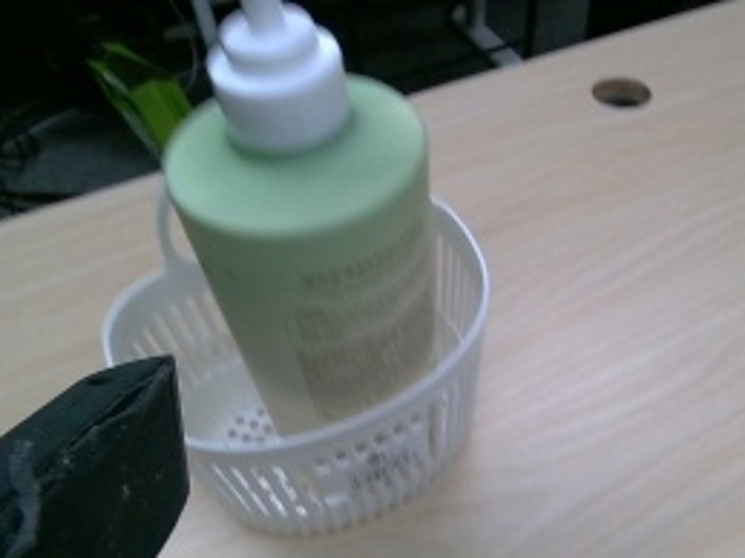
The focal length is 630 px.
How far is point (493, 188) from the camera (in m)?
0.454
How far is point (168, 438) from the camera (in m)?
0.082
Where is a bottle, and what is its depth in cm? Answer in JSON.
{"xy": [297, 151], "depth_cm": 17.4}
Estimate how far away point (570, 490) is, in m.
0.310
